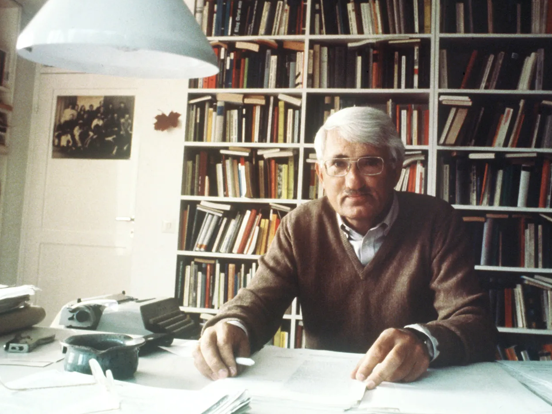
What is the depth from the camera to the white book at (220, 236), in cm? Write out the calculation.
Edge pixels: (226, 216), (213, 252)
Actual span across the line of sight: about 24.0 cm
Apparent span = sqrt((226 - 213)^2 + (252 - 216)^2) = 38 px
Focal length: about 460 px
Distance from the camera = focal length * actual span / apparent span = 460 * 24.0 / 38 = 290.5 cm
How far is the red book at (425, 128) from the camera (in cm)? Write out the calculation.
Edge pixels: (425, 108), (424, 144)
Actual span across the line of sight: about 21.7 cm
Apparent span = sqrt((425 - 424)^2 + (144 - 108)^2) = 36 px
Distance from the camera = focal length * actual span / apparent span = 460 * 21.7 / 36 = 277.3 cm
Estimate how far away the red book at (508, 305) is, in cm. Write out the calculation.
Edge pixels: (507, 288), (509, 327)
Actual span across the line of sight: about 22.5 cm
Apparent span = sqrt((509 - 507)^2 + (327 - 288)^2) = 39 px
Distance from the camera = focal length * actual span / apparent span = 460 * 22.5 / 39 = 265.4 cm
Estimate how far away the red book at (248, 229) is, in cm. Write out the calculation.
Edge pixels: (255, 210), (239, 253)
Actual span across the line of sight: about 28.8 cm
Apparent span = sqrt((255 - 239)^2 + (253 - 210)^2) = 46 px
Distance from the camera = focal length * actual span / apparent span = 460 * 28.8 / 46 = 288.0 cm
